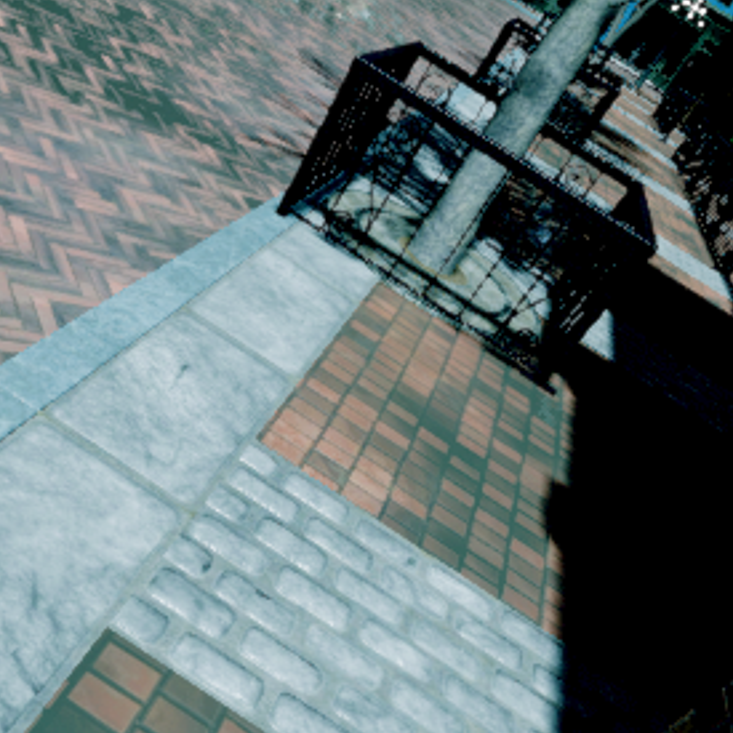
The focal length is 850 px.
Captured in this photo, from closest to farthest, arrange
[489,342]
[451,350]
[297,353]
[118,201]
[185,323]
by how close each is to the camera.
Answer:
[185,323] < [297,353] < [118,201] < [451,350] < [489,342]

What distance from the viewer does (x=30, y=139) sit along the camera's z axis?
497 centimetres

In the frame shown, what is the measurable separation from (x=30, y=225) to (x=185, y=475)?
1883mm

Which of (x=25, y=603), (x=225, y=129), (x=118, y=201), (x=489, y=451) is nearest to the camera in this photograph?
(x=25, y=603)

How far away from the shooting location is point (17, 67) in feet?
18.8

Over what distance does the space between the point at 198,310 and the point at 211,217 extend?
5.02ft

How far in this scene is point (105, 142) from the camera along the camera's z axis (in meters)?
5.52

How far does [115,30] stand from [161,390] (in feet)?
17.5

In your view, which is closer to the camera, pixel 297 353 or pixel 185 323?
pixel 185 323

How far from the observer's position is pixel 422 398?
184 inches

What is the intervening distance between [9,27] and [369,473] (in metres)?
4.65

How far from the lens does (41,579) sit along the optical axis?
2.30 m

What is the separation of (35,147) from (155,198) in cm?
74

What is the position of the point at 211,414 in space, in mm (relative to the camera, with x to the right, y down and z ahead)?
(-645, 210, 3444)

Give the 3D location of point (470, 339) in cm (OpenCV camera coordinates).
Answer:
(63, -13, 573)

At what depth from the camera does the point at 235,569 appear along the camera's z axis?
278 centimetres

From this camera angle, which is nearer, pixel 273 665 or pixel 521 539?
pixel 273 665

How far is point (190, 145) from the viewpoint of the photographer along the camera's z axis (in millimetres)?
6294

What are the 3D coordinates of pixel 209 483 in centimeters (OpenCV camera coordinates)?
(-59, 44, 307)

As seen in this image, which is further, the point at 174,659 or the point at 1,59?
the point at 1,59

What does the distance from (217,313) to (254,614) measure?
6.15 ft

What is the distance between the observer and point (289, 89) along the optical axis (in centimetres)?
911

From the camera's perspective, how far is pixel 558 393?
5.82m
